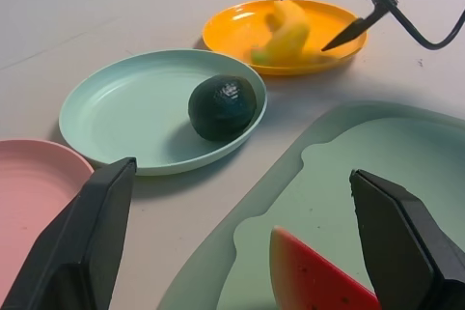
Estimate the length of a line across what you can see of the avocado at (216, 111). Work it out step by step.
Real size ~ 6.4 cm
Edges: (193, 127), (252, 88)
Size in the image = sqrt((252 - 193)**2 + (127 - 88)**2) = 71 px
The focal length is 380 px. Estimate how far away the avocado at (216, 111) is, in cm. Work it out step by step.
Depth = focal length * real size / size in the image = 380 * 6.4 / 71 = 34.3 cm
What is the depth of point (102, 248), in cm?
9.0
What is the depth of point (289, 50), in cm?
43.9
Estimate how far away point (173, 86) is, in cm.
41.7
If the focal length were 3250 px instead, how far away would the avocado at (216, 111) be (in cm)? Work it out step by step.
Depth = focal length * real size / size in the image = 3250 * 6.4 / 71 = 293.0 cm
